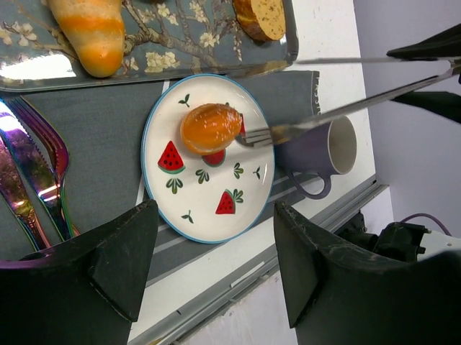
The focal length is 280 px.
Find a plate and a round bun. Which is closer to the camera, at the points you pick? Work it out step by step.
Plate: at (212, 200), depth ≈ 35.6 cm
Round bun: at (212, 126), depth ≈ 30.4 cm
Depths: 30.4 < 35.6
Closer: round bun
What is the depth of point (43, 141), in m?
0.240
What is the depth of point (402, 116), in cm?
69.1
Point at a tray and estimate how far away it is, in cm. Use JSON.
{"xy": [202, 39], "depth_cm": 35.3}
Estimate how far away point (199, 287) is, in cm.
35.5
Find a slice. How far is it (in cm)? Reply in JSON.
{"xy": [260, 17], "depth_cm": 38.7}
